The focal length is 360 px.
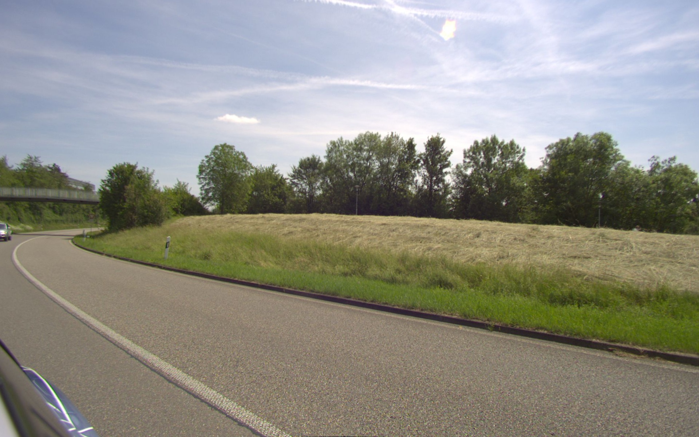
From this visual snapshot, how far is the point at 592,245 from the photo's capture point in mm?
10236

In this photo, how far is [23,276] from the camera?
1127 cm

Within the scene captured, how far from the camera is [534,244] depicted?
434 inches

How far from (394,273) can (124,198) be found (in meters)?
47.7

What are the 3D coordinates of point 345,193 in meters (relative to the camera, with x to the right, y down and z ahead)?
(0.21, -2.91, 45.69)

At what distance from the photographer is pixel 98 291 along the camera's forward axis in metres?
8.56

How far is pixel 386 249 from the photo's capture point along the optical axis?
40.1ft

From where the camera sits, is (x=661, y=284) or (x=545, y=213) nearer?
(x=661, y=284)

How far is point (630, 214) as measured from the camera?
32.3 meters

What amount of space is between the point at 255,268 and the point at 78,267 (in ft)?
26.5

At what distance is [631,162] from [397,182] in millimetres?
23509

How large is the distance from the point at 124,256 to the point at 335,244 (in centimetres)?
1154

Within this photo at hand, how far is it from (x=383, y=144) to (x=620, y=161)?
81.5 ft

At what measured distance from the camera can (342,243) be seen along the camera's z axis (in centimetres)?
1292

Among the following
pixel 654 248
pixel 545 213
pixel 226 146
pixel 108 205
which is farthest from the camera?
pixel 226 146

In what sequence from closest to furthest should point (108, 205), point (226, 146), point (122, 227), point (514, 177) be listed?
point (514, 177), point (122, 227), point (108, 205), point (226, 146)

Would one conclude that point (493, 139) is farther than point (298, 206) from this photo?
No

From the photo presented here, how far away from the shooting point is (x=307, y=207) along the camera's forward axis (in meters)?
57.0

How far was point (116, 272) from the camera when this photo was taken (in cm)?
1266

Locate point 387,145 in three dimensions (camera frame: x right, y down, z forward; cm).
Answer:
(528, -853, 4454)

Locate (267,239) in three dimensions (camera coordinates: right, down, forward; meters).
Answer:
(-3.43, 0.96, 16.13)

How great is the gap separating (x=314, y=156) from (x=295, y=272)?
1893 inches

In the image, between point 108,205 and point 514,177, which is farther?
point 108,205
